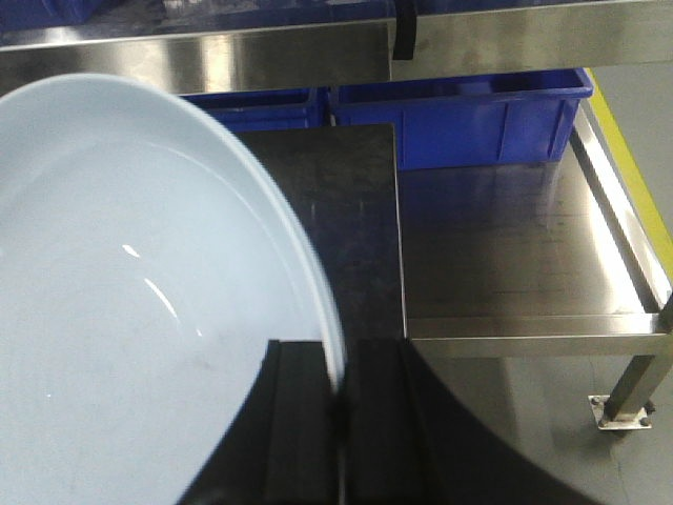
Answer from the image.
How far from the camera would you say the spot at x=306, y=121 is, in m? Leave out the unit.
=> 0.973
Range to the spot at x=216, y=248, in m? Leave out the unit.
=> 0.157
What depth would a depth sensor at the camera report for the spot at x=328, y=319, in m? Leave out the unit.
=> 0.109
